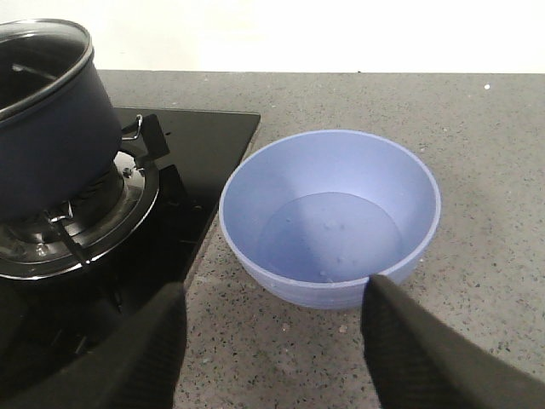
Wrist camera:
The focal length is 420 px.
<question>In 3D, how far are the fingertips from the lid at (43, 51)?</question>
<answer>33.8 cm</answer>
<question>In 3D, how far are the fingertips from the bowl at (328, 209)?</question>
<answer>23.7 cm</answer>
